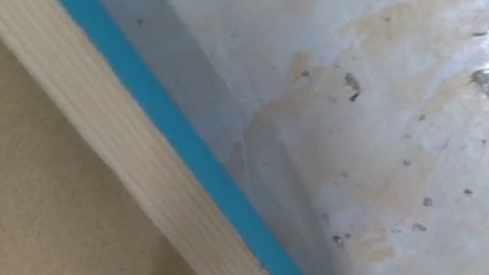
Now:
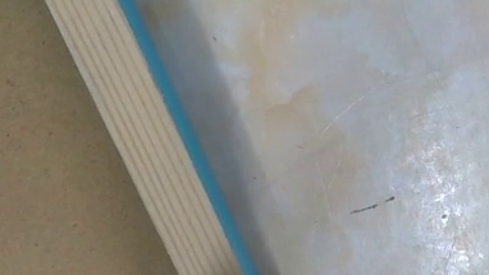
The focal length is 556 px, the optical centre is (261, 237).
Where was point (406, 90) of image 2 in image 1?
out of view
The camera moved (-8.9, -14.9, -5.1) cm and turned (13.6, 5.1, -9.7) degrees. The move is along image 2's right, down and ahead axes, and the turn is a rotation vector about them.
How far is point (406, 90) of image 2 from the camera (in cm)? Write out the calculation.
In image 1: out of view, so can't triangulate
Estimated depth ≈ 14.6 cm
